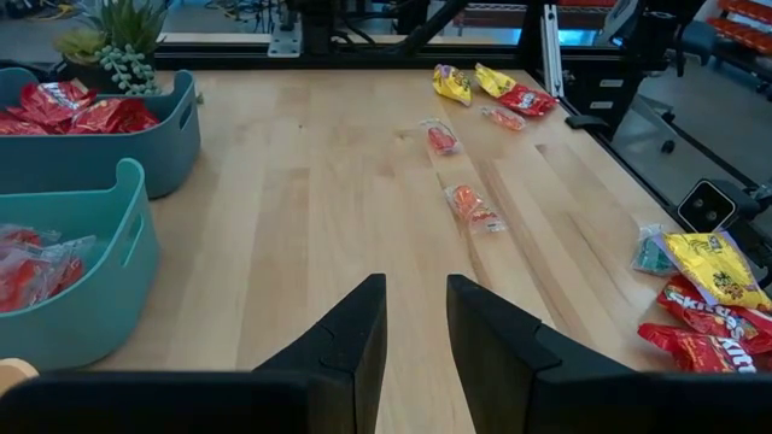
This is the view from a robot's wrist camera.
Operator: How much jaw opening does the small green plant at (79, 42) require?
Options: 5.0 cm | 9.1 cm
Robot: 5.0 cm
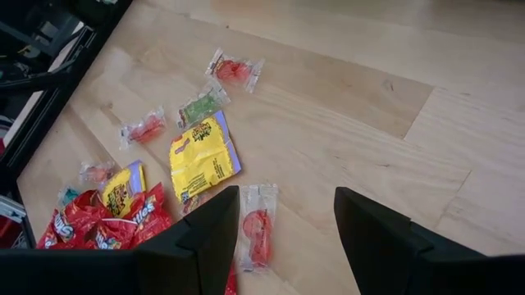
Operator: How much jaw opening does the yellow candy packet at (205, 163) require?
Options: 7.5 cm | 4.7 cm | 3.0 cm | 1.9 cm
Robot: 7.5 cm
